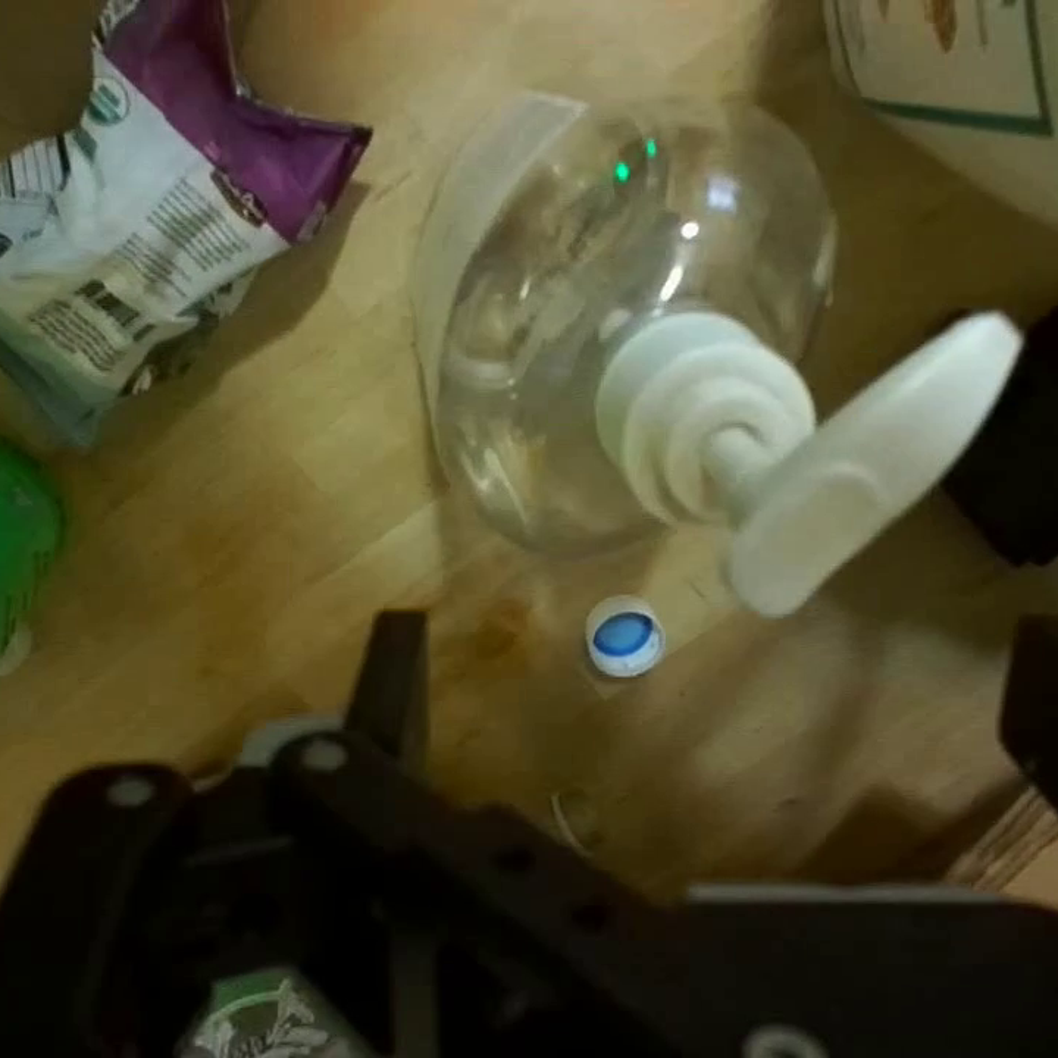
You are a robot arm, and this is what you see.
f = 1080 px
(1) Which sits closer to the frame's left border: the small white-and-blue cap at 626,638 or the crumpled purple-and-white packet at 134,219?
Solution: the crumpled purple-and-white packet
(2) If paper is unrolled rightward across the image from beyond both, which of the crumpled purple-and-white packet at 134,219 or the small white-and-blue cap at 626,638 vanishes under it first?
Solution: the crumpled purple-and-white packet
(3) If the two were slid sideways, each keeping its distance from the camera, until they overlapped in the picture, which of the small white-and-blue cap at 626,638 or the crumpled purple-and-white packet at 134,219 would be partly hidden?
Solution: the small white-and-blue cap
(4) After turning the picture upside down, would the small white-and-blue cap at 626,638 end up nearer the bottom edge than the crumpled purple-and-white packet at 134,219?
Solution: no
